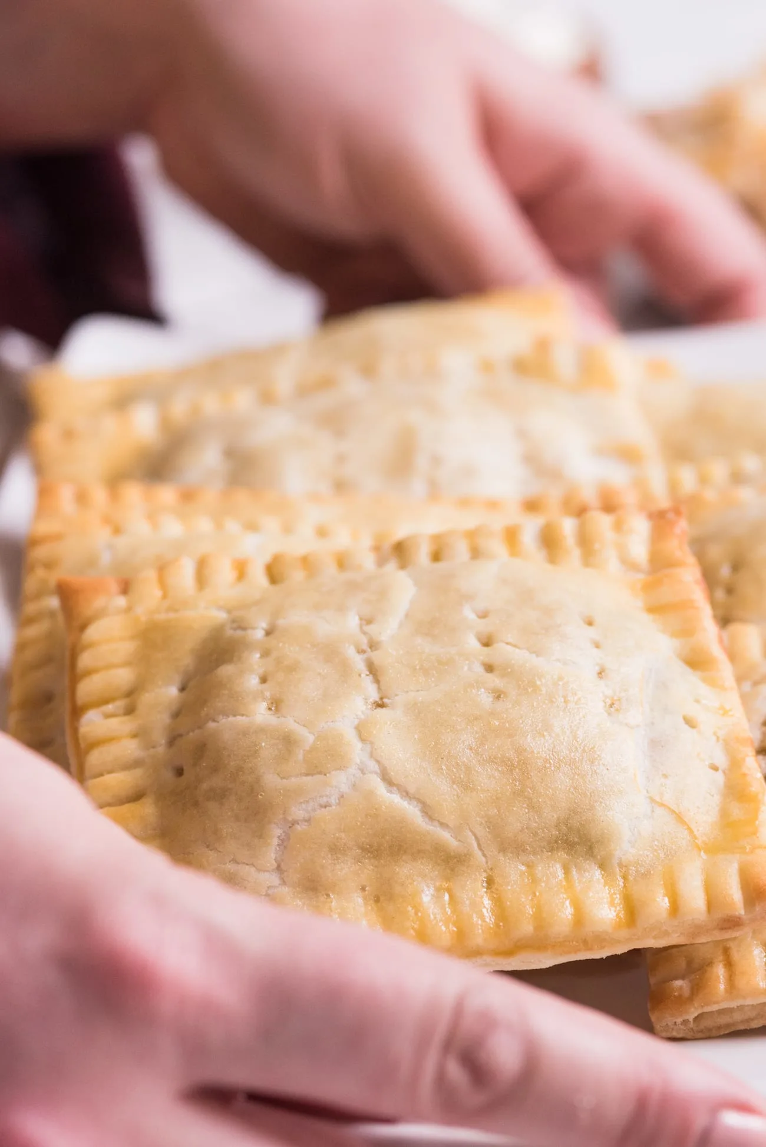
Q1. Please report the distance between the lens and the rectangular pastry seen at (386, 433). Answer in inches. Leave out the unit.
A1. 11.0

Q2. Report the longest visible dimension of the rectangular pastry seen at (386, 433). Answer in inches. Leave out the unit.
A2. 4.1

